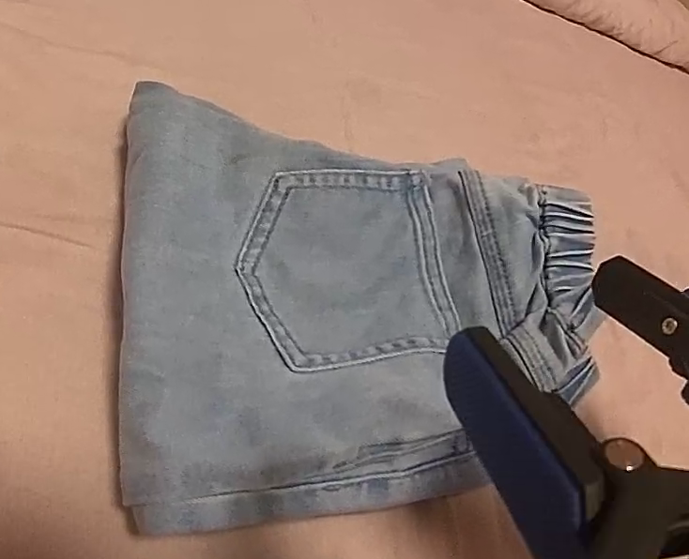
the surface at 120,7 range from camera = 36 cm
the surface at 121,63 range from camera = 33 cm
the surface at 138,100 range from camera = 27 cm
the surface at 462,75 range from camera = 49 cm
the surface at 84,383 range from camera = 21 cm
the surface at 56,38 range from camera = 31 cm
